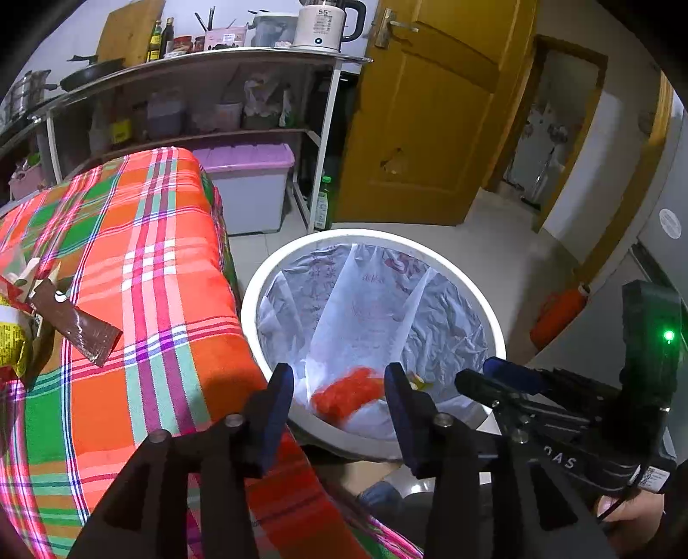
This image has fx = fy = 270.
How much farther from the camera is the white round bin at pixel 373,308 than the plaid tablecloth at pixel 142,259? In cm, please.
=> 21.1
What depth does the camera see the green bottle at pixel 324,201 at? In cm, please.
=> 99.7
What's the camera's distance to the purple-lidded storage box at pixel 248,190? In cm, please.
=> 84.5
